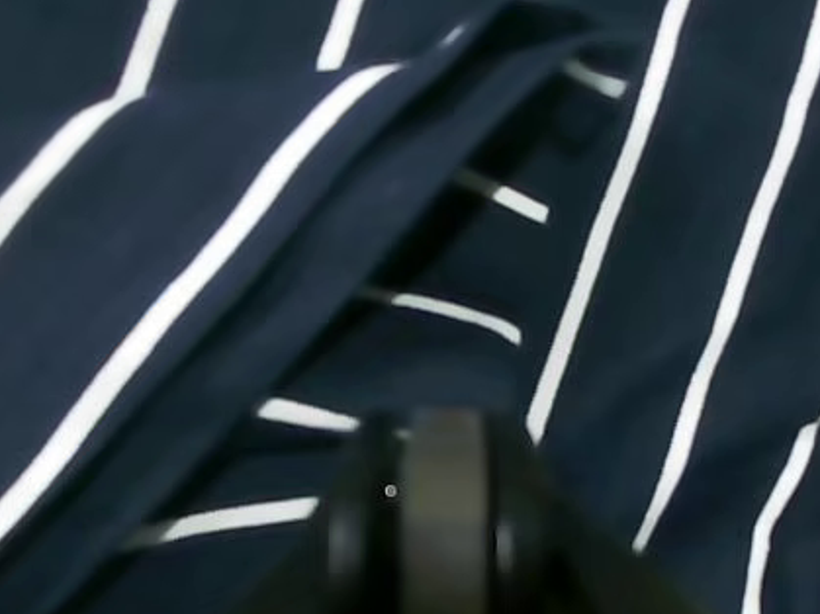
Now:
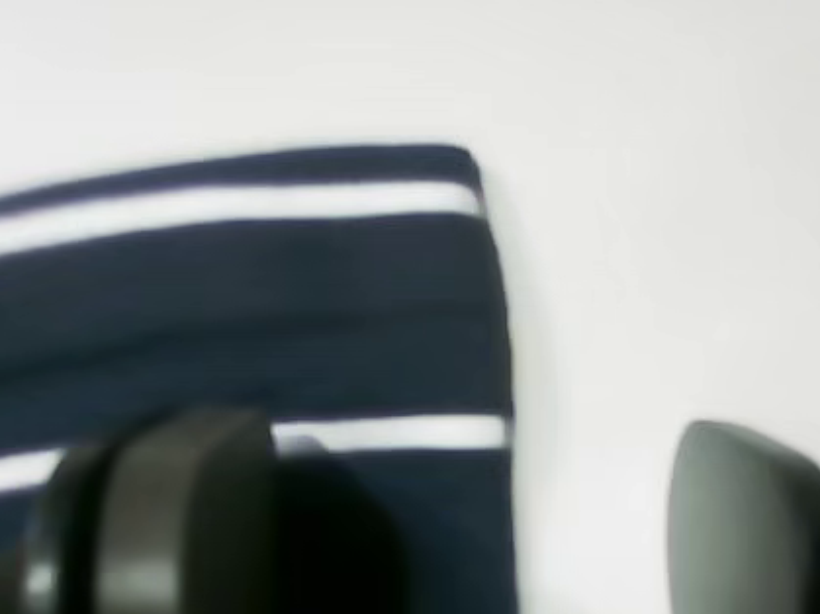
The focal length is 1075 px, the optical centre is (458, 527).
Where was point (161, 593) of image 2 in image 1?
moved
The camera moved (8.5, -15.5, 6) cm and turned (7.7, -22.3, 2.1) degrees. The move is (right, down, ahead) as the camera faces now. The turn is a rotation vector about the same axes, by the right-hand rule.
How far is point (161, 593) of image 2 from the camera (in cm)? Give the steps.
In image 1: it moved, so can't triangulate
Estimated depth ≈ 8.2 cm
